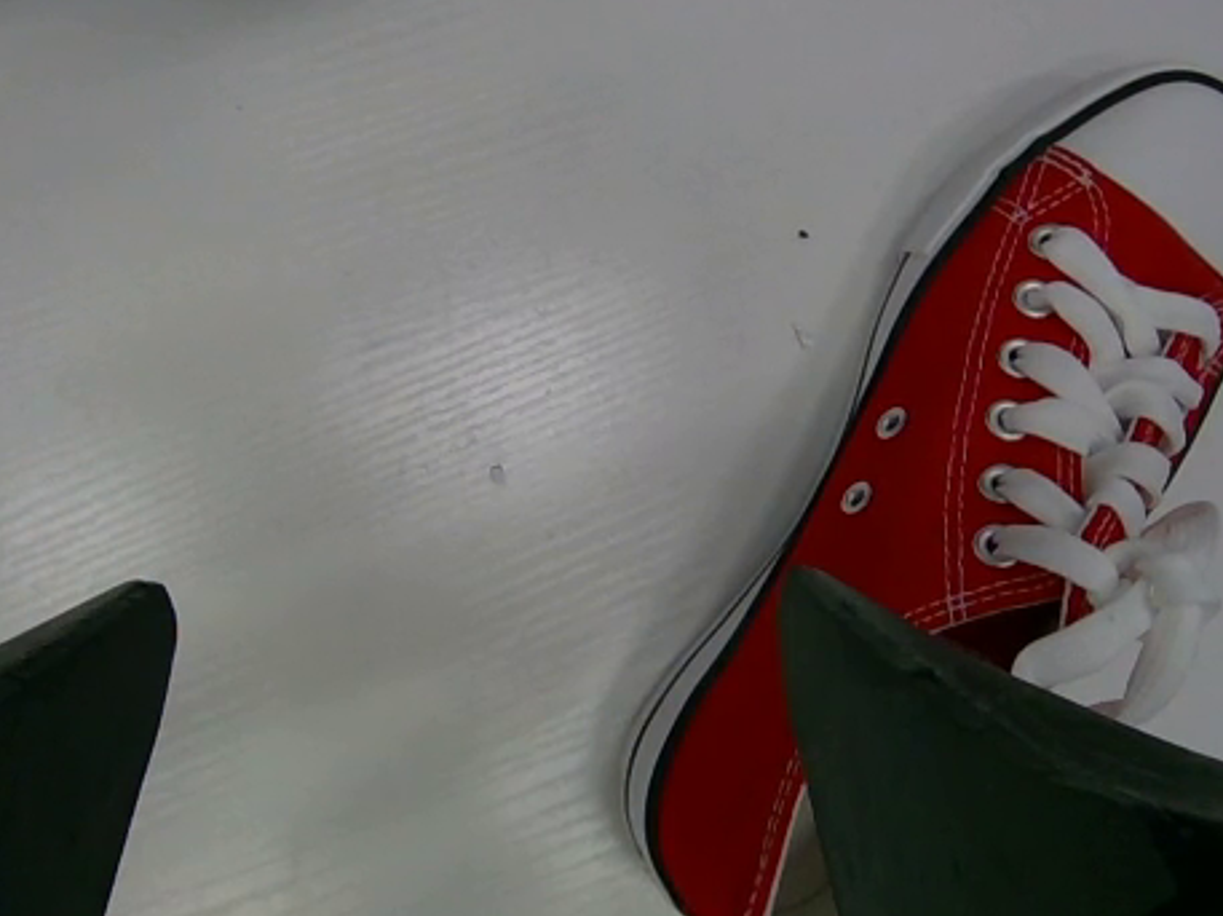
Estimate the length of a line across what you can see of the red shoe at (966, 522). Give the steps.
True size ~ 8.5 cm
Edges: (838, 449), (1191, 651)
Apparent size = sqrt((1191 - 838)**2 + (651 - 449)**2) = 407 px
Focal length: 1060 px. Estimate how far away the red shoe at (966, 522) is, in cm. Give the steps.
Depth = focal length * true size / apparent size = 1060 * 8.5 / 407 = 22.1 cm
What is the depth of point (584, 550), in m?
0.276
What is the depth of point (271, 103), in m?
0.272
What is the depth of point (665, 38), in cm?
28.8
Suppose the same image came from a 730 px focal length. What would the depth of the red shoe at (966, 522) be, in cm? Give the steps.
Depth = focal length * true size / apparent size = 730 * 8.5 / 407 = 15.2 cm
